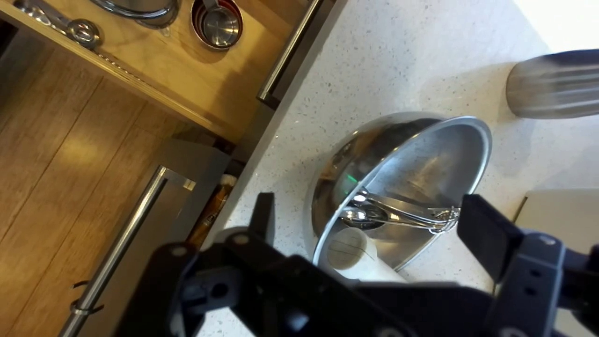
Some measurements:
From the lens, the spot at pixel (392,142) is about 22.9 centimeters away.
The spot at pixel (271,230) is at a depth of 13.8 centimeters.
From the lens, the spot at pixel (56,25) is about 48.4 centimeters away.
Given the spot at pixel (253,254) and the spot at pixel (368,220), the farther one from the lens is the spot at pixel (368,220).
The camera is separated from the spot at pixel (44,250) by 102.7 centimeters.
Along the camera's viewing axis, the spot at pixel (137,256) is 34.9 centimeters out.
